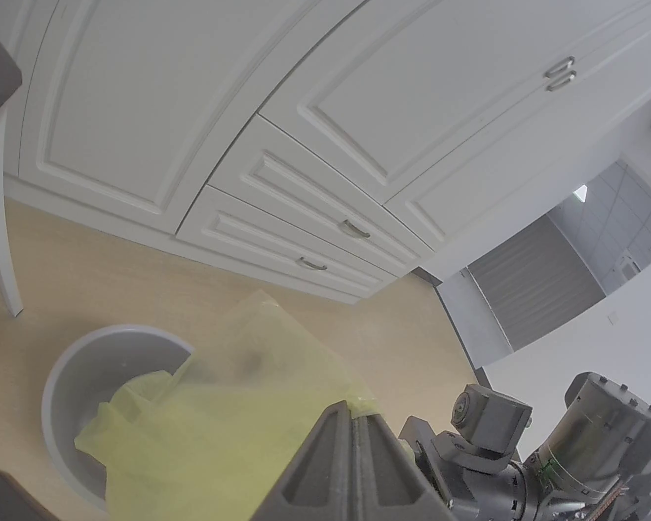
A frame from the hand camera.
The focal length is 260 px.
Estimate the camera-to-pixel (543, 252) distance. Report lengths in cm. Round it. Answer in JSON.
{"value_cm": 489}

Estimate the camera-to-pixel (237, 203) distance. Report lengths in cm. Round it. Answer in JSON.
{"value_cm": 57}

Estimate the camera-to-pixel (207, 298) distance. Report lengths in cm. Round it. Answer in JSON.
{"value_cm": 66}

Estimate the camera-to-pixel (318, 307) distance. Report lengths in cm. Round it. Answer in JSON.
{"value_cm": 98}

